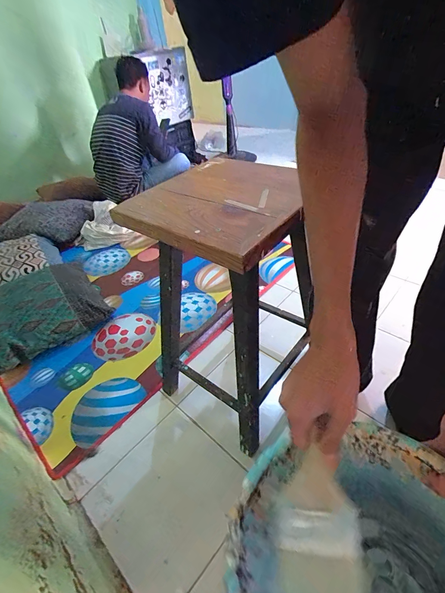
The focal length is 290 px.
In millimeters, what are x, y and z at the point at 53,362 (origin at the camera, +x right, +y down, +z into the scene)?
(-554, 215, 964)

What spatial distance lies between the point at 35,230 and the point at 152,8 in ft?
6.214

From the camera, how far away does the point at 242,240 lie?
39.2 cm

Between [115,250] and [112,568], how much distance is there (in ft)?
4.037

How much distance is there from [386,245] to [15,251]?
1463 mm

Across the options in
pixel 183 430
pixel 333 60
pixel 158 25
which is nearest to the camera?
pixel 333 60

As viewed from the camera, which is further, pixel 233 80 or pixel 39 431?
pixel 233 80

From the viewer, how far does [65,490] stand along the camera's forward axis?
68.0 centimetres

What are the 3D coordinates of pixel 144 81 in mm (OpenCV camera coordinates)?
(-456, -1258, 1723)

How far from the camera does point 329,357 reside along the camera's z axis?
307mm

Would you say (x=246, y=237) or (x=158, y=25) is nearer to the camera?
(x=246, y=237)

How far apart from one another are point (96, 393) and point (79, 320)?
0.999 ft

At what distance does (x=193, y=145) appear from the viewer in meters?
2.397

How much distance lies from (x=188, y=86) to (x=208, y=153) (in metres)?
0.496

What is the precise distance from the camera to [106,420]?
81.3cm

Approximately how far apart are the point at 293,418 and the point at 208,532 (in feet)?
1.582

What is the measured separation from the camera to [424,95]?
345 millimetres

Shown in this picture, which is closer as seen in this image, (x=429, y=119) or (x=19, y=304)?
(x=429, y=119)

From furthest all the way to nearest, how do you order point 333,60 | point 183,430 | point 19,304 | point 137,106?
point 137,106 → point 19,304 → point 183,430 → point 333,60

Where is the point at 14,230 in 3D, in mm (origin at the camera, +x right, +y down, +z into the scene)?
(-1064, -339, 1506)

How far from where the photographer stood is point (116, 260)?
4.628 ft

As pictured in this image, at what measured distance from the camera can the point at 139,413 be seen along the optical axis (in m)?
0.820

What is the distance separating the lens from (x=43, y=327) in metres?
0.979
